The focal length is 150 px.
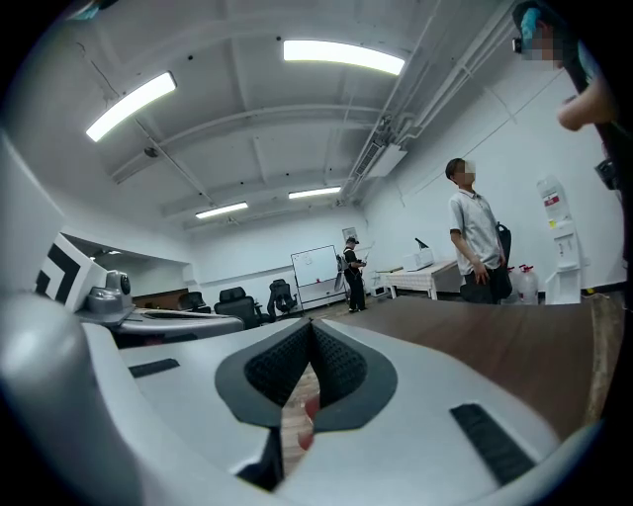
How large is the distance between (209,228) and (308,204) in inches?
125.60

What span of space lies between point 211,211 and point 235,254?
1646mm

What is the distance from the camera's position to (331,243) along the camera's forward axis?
4.539m

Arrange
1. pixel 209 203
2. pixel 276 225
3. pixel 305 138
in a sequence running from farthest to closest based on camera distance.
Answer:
pixel 276 225
pixel 209 203
pixel 305 138

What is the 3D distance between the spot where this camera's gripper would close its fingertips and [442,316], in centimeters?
83.2

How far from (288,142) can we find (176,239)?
3.778 meters

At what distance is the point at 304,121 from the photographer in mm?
1913

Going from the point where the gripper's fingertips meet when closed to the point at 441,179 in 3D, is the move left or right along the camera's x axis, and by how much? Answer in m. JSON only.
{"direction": "right", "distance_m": 2.202}

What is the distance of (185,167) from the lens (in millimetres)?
2088

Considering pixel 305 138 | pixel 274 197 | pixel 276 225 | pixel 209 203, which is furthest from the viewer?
pixel 276 225

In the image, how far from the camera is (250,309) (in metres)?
1.821

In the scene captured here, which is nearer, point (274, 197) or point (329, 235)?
point (274, 197)

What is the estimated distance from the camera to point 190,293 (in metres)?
1.397

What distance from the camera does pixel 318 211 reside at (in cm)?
466.5

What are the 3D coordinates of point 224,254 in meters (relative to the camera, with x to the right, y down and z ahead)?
(-2.632, 0.214, 4.076)

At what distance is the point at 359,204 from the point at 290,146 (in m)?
3.144

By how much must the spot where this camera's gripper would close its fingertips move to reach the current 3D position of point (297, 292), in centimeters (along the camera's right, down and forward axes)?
(-42.8, 123.8, 407.8)

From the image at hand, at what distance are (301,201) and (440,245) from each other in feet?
11.765

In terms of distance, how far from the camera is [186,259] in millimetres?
3567

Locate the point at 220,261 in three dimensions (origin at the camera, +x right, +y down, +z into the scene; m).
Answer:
(-2.743, 0.420, 4.025)

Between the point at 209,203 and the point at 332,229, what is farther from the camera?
the point at 332,229

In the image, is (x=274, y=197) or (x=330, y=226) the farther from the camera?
(x=330, y=226)

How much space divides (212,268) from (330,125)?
4.633 meters

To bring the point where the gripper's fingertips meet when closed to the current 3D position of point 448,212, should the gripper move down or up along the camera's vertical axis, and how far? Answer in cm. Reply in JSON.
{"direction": "up", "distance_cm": 63.1}

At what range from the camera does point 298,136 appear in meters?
2.343

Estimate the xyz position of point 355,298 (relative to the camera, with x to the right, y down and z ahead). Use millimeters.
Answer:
(938, 1122, 3071)

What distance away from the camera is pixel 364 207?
468.5 centimetres
